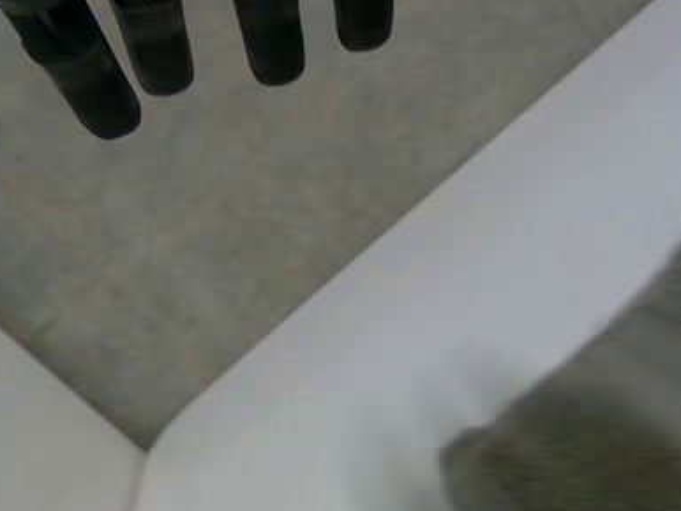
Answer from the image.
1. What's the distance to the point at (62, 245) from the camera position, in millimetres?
594 mm
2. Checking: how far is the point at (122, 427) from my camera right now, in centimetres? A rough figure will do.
63 cm
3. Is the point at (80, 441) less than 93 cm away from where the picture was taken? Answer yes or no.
yes
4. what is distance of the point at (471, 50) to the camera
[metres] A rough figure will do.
0.61 m
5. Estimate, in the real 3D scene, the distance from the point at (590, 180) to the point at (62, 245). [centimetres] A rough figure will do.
43 cm
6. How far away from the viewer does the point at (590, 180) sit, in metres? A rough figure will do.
0.40 m
